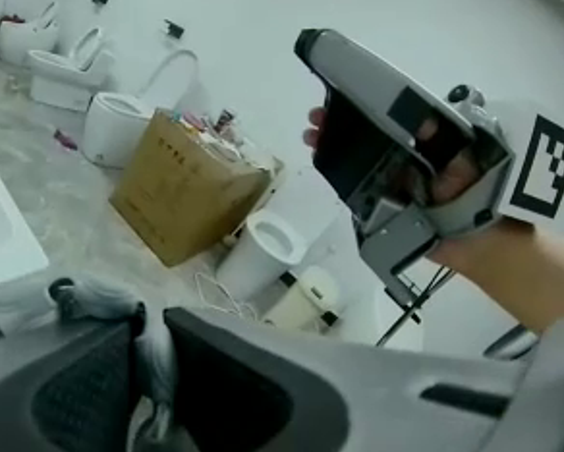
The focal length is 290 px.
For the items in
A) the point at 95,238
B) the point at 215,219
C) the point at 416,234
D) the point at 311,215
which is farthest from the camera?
the point at 311,215

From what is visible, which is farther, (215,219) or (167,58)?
(167,58)

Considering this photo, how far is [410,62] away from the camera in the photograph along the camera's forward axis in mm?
1797

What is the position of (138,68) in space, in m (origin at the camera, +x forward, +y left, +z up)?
(2.163, 1.209, 1.433)

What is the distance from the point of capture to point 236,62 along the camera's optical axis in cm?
200.0

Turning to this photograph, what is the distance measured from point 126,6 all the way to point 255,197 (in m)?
2.287

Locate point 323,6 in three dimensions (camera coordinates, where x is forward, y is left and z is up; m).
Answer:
(1.794, -0.408, 1.460)

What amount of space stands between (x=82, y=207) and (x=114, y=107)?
2.336ft

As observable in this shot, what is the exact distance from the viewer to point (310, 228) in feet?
6.184

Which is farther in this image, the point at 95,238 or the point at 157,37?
the point at 157,37

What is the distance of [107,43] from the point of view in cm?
191.8

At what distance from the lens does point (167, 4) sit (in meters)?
1.973

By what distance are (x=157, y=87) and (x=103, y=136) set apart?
725mm

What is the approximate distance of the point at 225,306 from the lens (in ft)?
5.279

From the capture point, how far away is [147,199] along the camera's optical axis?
1.440 m

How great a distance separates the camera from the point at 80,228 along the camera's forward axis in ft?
4.041

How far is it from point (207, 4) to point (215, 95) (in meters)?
0.795

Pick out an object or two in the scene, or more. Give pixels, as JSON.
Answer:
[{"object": "mat", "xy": [155, 364]}]
